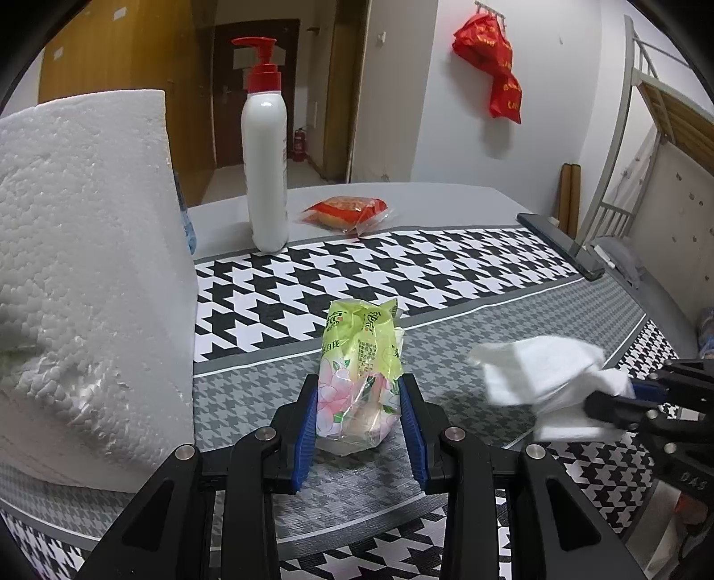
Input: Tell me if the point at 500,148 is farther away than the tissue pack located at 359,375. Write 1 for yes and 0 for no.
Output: 1
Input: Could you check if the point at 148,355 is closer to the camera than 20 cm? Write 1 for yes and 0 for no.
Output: 1
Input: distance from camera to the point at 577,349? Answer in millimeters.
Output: 105 mm from the camera.
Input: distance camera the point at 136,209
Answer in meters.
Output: Somewhere near 0.09 m.
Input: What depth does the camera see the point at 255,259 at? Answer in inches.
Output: I'd say 9 in.
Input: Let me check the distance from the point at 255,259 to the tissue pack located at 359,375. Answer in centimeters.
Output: Roughly 17 cm.
